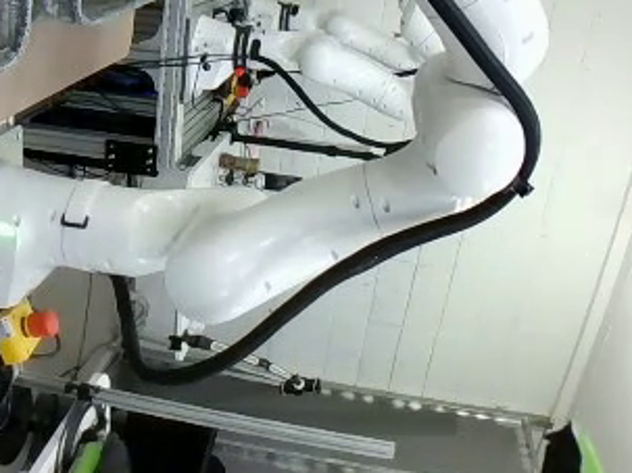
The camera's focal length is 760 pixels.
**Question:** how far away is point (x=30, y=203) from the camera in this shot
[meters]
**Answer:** About 0.870 m.

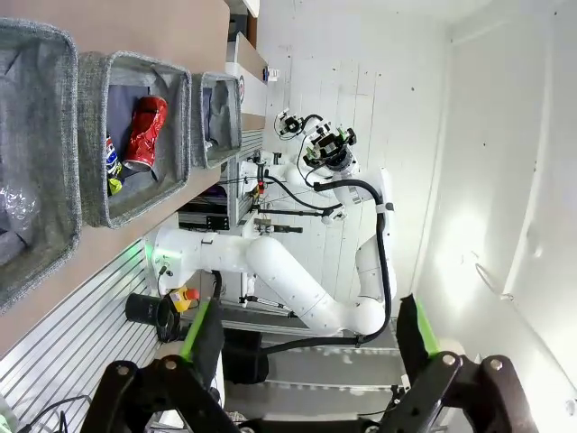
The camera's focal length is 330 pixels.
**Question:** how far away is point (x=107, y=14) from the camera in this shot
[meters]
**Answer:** About 0.357 m.

